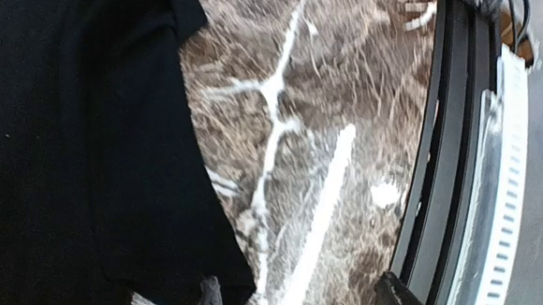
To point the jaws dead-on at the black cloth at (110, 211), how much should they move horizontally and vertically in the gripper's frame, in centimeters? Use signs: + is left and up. (+10.3, -2.2)
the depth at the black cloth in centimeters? 15.3
